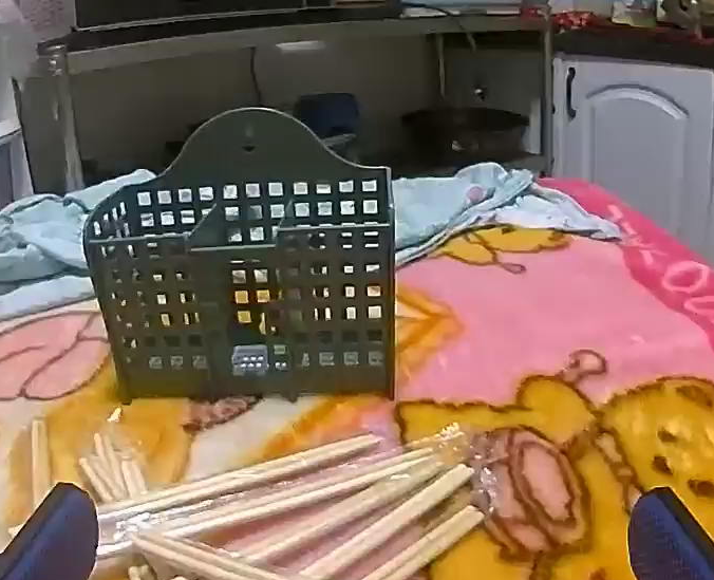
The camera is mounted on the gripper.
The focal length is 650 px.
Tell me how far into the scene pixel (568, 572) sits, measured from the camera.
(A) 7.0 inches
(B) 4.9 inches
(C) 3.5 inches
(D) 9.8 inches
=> D
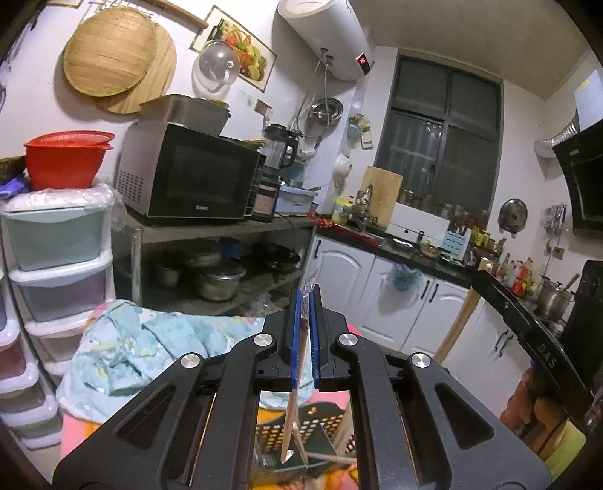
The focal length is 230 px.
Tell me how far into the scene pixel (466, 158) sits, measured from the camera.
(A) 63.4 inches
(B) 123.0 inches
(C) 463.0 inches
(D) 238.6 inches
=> A
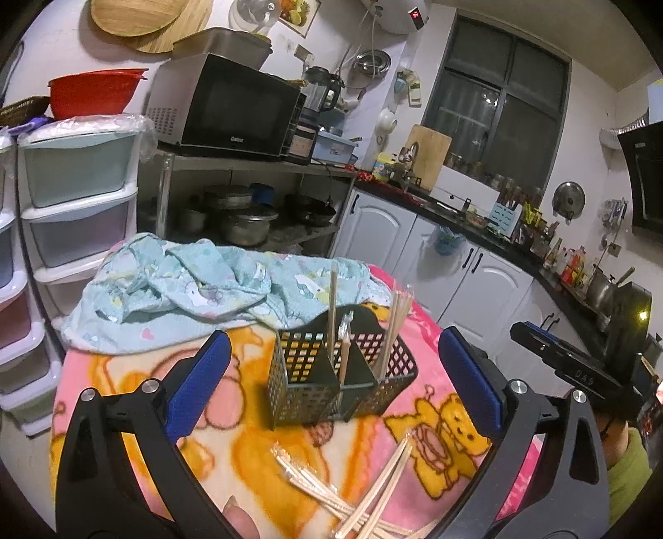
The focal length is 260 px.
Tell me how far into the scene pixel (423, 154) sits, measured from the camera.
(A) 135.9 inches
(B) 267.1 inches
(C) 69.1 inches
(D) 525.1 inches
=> C
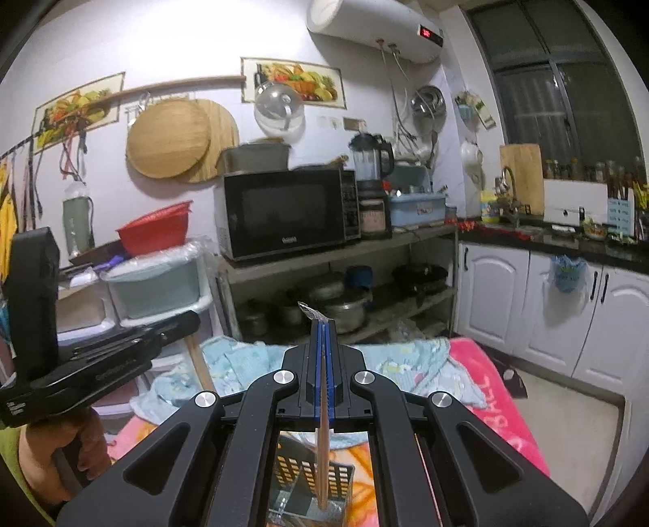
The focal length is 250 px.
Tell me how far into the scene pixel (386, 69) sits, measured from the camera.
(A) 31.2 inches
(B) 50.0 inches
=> B
